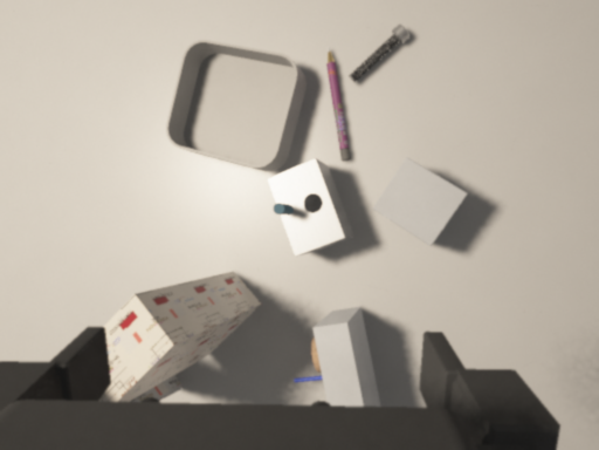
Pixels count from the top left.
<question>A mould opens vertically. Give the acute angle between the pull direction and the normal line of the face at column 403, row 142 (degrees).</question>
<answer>0°</answer>
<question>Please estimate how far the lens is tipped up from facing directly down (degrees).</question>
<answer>17°</answer>
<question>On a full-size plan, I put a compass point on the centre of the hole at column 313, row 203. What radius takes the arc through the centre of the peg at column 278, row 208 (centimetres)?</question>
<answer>3 cm</answer>
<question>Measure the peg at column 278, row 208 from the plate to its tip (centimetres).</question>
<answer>3 cm</answer>
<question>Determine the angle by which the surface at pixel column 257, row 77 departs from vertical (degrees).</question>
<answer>90°</answer>
